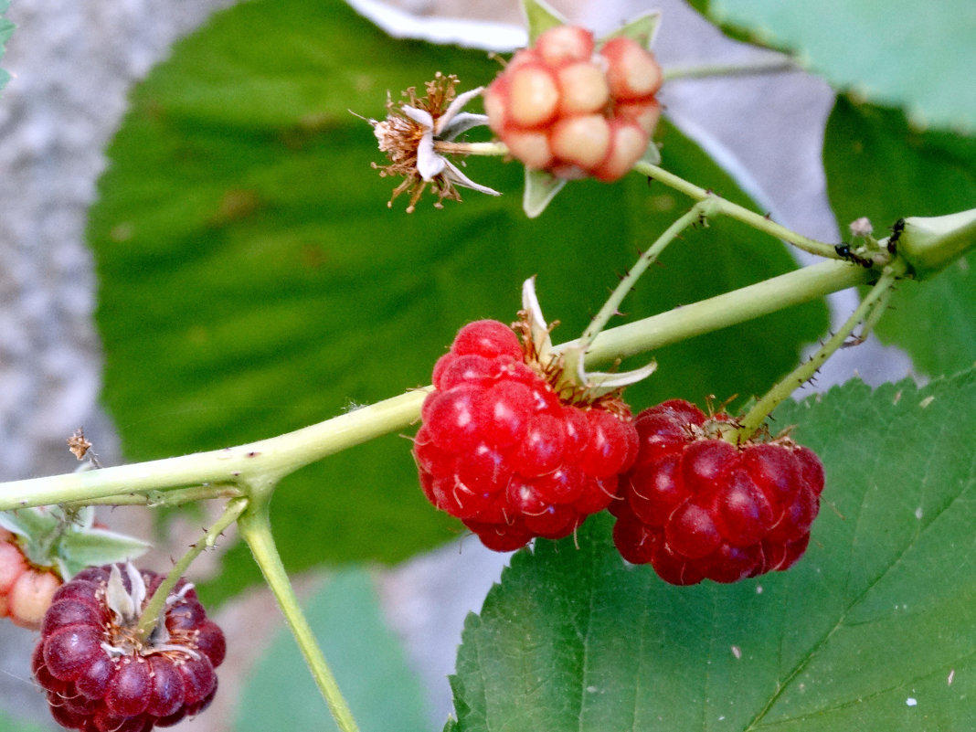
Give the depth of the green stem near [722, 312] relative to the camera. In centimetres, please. approx. 10.0 cm
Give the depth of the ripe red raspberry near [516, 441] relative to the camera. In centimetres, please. approx. 9.3 cm
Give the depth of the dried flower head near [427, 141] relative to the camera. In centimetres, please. approx. 10.0 cm
